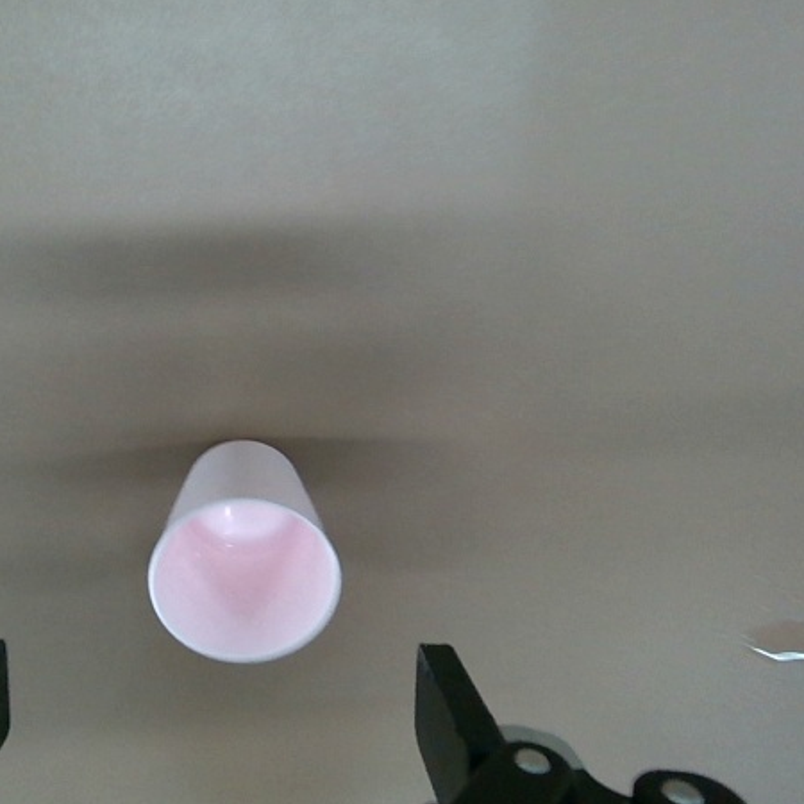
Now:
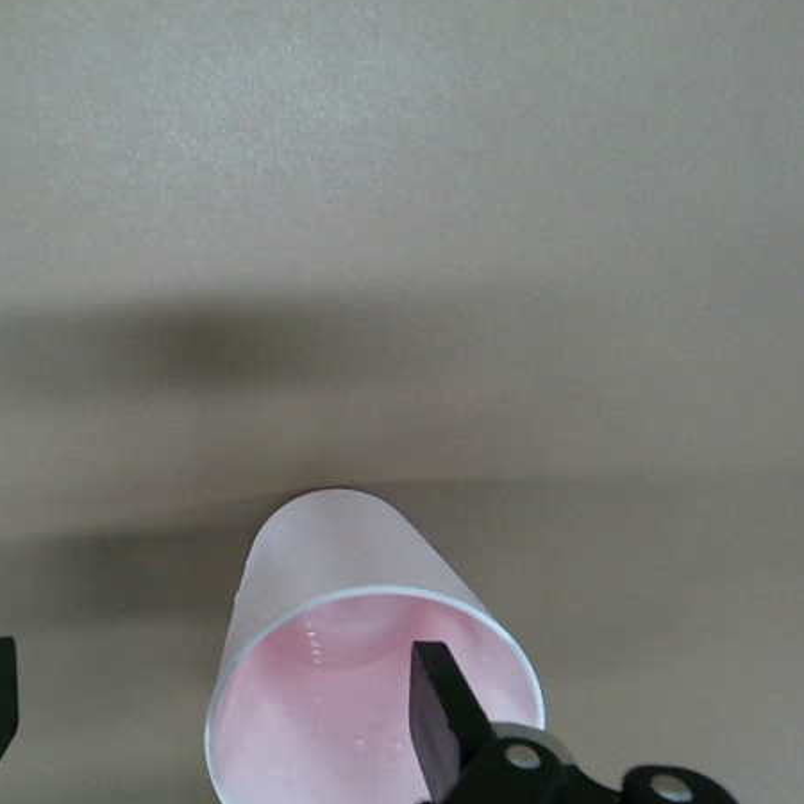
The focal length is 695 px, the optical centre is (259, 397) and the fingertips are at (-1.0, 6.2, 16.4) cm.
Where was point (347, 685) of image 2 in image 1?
[246, 564]
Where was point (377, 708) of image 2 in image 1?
[260, 579]
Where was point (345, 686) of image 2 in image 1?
[244, 565]
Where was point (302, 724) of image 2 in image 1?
[213, 583]
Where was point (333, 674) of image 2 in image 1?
[238, 558]
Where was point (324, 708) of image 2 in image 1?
[225, 575]
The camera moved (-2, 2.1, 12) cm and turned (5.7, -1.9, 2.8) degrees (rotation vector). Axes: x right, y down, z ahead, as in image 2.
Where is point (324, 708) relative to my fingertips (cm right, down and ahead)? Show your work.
Same point in image 1: (225, 575)
Lens distortion: small
With the camera's turn undone = (225, 575) rotated by (-5.7, 1.9, -2.8) degrees = (258, 652)
Shift in x = 258 - 324 = -66 px
Pixels from centre = 258 - 259 = -1 px
Depth = (focal length * move right - pixels from centre * move ahead) / shift = (695 * (-2) - (-1) * 12) / (-66) = (-1390 - (-12)) / (-66) = -1378 / (-66) = 20.9 cm
Right of the camera = (x - centre x) * depth / focal length = (324 - 259) * 20.9 / 695 = 2.0 cm
Down from the camera = (y - centre y) * depth / focal length = (708 - 397) * 20.9 / 695 = 9.4 cm
From the fingertips = (right, down, depth) - fingertips = (2.0, 9.4, 20.9) - (-1.0, 6.2, 16.4) = (3.0, 3.2, 4.5) cm
Is that point where the fingertips would close? no
